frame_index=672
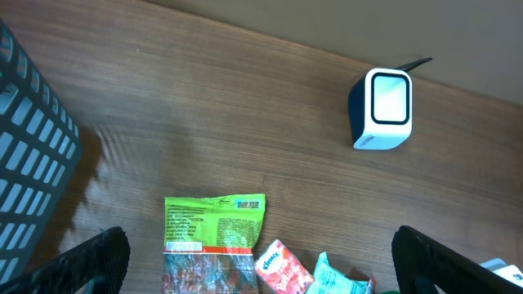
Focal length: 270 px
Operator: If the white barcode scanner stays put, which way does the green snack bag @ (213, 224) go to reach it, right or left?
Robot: right
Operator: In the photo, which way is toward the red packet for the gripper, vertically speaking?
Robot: down
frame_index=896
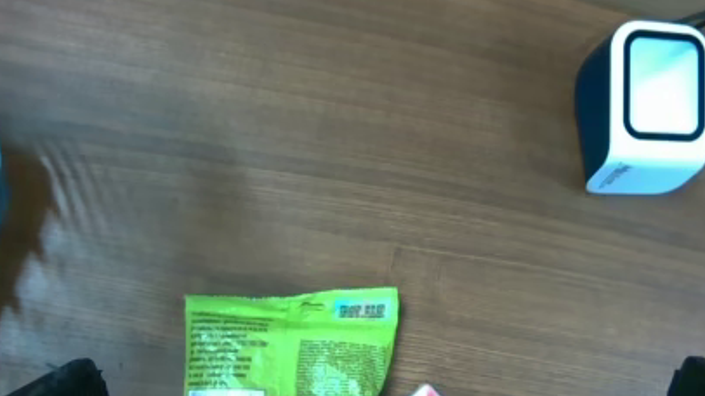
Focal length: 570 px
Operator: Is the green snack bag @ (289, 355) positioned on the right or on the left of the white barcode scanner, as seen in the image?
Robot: left
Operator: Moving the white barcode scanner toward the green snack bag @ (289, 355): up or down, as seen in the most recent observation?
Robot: down
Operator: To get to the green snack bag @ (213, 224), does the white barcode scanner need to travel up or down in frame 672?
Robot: down
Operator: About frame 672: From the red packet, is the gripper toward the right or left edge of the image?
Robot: left
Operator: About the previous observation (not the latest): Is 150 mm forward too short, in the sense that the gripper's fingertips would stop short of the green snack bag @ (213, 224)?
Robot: yes
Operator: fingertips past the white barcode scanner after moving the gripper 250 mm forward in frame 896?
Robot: no
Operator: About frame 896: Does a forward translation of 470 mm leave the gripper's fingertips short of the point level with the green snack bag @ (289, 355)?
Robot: no
